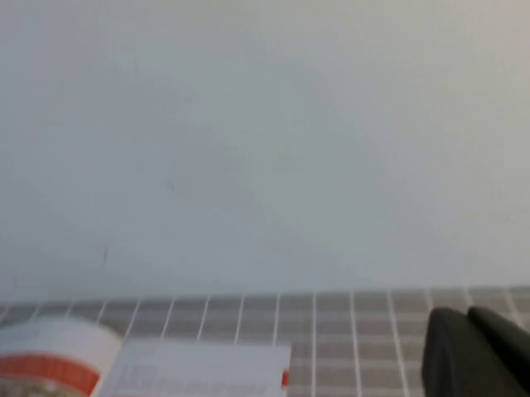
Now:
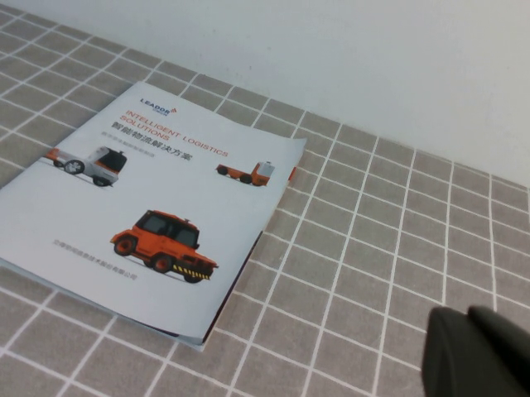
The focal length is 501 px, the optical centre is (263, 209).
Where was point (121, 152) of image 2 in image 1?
out of view
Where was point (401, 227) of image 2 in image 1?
[405, 390]
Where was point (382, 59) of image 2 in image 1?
[322, 236]
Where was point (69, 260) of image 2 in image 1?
out of view
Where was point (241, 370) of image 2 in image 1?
out of view
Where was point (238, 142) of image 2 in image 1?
[230, 364]
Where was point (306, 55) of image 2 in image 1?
[258, 254]
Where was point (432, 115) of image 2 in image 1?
[388, 259]
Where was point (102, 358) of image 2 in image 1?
out of view
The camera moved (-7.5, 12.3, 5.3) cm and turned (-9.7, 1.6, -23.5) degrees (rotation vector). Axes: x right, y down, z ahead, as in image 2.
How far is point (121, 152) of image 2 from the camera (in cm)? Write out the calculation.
Same point in image 1: out of view, so can't triangulate
Depth ≈ 49.4 cm
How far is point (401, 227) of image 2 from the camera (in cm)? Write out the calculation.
Same point in image 1: (405, 390)
Lens distortion: small
Without the rotation = (405, 390) rotated by (9.7, -1.6, 23.5) degrees = (321, 336)
Disparity in y = 336 - 227 = 109 px
Pixels from centre = 336 - 209 = 127 px
Depth = (focal length · move down - pixels from centre · move ahead) / disparity = (501 · 12.3 - 127 · 5.3) / 109 = (6162.3 - 673.1) / 109 = 5489.2 / 109 = 50.4 cm
